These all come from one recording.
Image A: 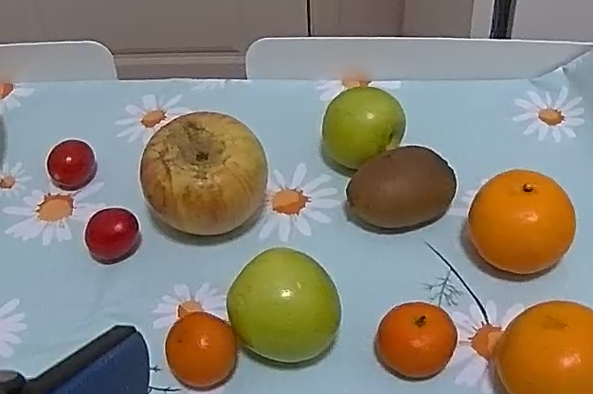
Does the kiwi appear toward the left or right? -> right
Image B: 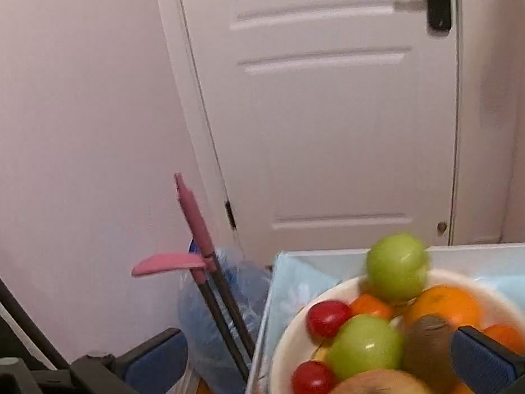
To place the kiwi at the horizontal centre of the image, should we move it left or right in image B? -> left
